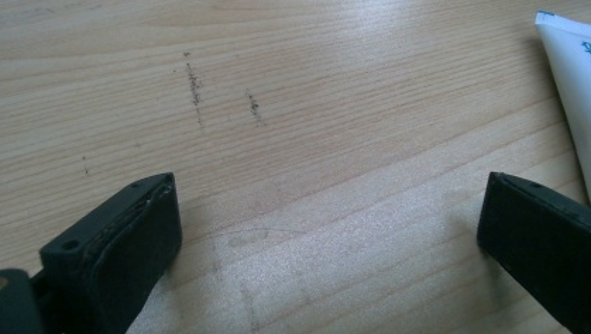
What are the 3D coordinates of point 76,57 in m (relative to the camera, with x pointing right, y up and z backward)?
(-0.096, 0.048, -0.133)

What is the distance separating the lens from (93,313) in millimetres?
56

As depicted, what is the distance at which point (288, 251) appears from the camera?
9.5 centimetres

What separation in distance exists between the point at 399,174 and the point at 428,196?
0.012 m

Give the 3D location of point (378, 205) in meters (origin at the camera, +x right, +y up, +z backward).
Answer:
(0.027, -0.013, -0.101)

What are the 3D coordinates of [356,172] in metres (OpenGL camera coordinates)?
(0.021, -0.002, -0.106)

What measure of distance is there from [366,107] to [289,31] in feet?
0.172

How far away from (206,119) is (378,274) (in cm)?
8.2

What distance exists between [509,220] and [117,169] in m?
0.121

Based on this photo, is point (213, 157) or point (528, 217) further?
point (213, 157)

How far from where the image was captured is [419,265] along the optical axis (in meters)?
0.092

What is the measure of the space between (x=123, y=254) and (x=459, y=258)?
0.298ft

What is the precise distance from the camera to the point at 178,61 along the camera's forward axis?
0.131 meters

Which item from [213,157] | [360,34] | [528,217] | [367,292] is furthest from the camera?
[360,34]

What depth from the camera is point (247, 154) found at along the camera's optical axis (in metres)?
0.110

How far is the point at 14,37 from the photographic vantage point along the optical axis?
0.455 feet

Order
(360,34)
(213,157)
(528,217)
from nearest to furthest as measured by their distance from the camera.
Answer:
1. (528,217)
2. (213,157)
3. (360,34)

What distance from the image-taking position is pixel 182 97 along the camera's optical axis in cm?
12.2

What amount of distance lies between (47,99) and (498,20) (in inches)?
7.82

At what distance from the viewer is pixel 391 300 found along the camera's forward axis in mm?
88

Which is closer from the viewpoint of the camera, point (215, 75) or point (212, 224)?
point (212, 224)

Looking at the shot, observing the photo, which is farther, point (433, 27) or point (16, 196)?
point (433, 27)

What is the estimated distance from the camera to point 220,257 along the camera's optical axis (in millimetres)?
94
